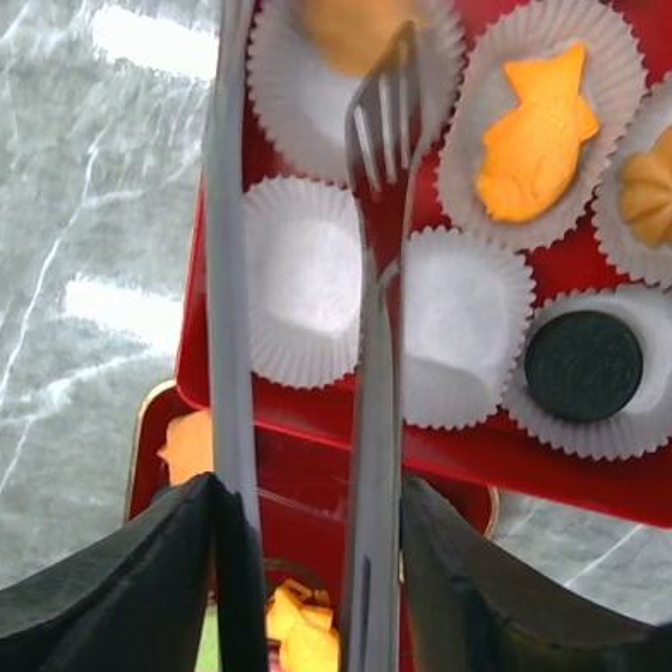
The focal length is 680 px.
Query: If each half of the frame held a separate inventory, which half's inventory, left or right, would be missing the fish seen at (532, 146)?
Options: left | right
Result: left
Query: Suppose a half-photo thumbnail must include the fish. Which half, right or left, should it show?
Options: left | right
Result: right
